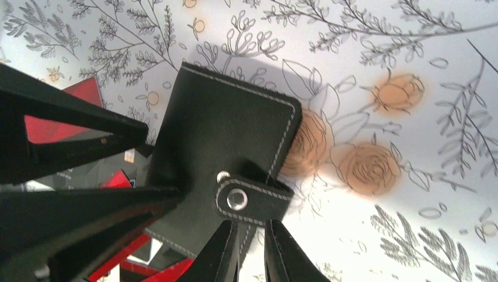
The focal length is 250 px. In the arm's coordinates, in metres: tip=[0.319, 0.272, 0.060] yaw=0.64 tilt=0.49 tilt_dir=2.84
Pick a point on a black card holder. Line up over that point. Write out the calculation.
Black card holder: at (232, 120)
Spot straight below the gripper: (275, 208)
Error right in the picture ~ -0.022 m
Error up in the picture ~ 0.044 m
Picture right, in the arm's axes = (cos(yaw), sin(yaw)) = (cos(0.64), sin(0.64)) = (0.802, 0.597)
Picture up, in the arm's axes = (-sin(yaw), cos(yaw)) = (-0.597, 0.802)
Move = error right * picture right + error up * picture up = -0.022 * (0.802, 0.597) + 0.044 * (-0.597, 0.802) = (-0.044, 0.022) m
New position = tip + move = (0.319, 0.272) + (-0.044, 0.022) = (0.275, 0.294) m
Length of the move = sqrt((-0.044)**2 + 0.022**2) = 0.049 m
Lined up before moving (within 0.02 m)? 0.049 >= 0.02, so no
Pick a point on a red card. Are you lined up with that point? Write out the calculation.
Red card: at (47, 131)
Spot straight below the gripper: (275, 208)
Error right in the picture ~ -0.189 m
Error up in the picture ~ 0.040 m
Picture right, in the arm's axes = (cos(yaw), sin(yaw)) = (cos(0.64), sin(0.64)) = (0.802, 0.597)
Picture up, in the arm's axes = (-sin(yaw), cos(yaw)) = (-0.597, 0.802)
Move = error right * picture right + error up * picture up = -0.189 * (0.802, 0.597) + 0.040 * (-0.597, 0.802) = (-0.175, -0.081) m
New position = tip + move = (0.319, 0.272) + (-0.175, -0.081) = (0.144, 0.191) m
Length of the move = sqrt((-0.175)**2 + (-0.081)**2) = 0.193 m
Lined up (within 0.02 m)? 0.193 >= 0.02, so no
